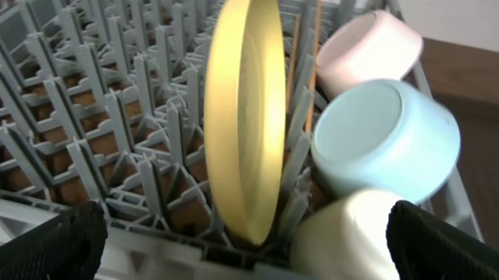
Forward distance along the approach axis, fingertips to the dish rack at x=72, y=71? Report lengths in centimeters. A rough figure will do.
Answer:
29 cm.
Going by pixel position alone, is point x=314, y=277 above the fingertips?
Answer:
No.
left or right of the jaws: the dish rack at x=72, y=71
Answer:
Left.
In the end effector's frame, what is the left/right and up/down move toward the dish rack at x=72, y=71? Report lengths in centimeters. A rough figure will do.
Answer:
Left 21 cm; down 5 cm.
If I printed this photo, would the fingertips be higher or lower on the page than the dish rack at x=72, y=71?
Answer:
Lower.
